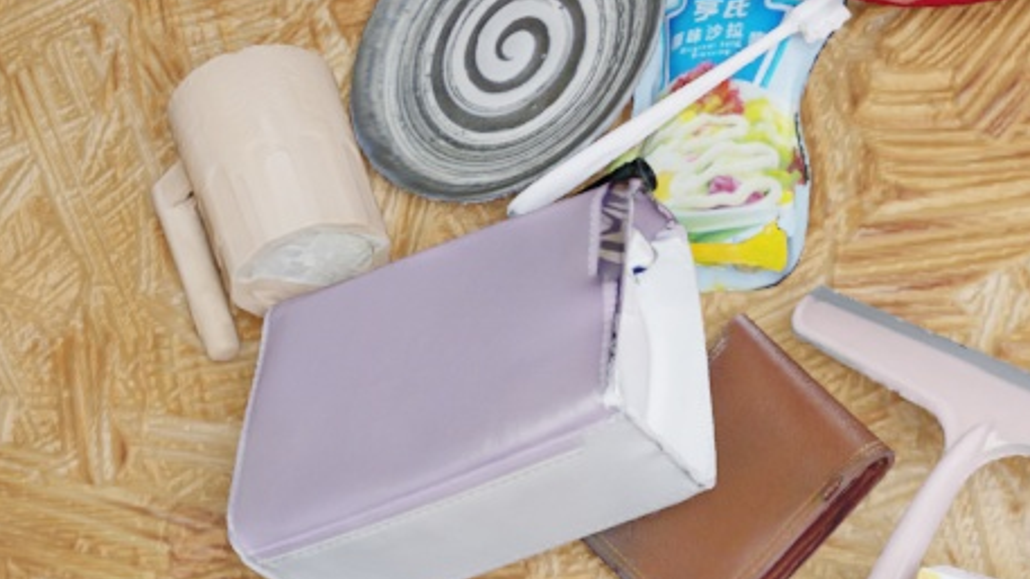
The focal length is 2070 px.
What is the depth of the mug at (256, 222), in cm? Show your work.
Edges: (216, 56), (296, 296)
Real span: about 12.2 cm
Apparent span = sqrt((296 - 216)^2 + (296 - 56)^2) = 253 px
Distance from the camera = focal length * real span / apparent span = 2070 * 12.2 / 253 = 99.8 cm
